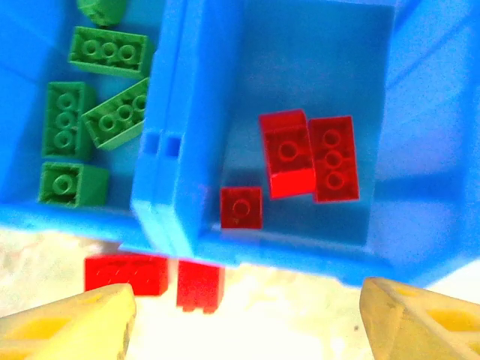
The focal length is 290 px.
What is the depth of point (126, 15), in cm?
26.4
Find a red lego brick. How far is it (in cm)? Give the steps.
Pixel: (287, 148)
Opposite edges: (282, 111), (293, 195)
Size in pixels = √((293 - 282)² + (195 - 111)²) = 85 px
Real size ≈ 6.1 cm
Distance = focal length · real size / size in pixels = 290 · 6.1 / 85 = 20.8 cm
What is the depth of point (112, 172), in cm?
25.7
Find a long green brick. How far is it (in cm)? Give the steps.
Pixel: (99, 52)
Opposite edges: (108, 74), (114, 31)
Size in pixels = √((114 - 108)² + (74 - 31)²) = 43 px
Real size ≈ 3.5 cm
Distance = focal length · real size / size in pixels = 290 · 3.5 / 43 = 23.6 cm
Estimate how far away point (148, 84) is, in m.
0.240
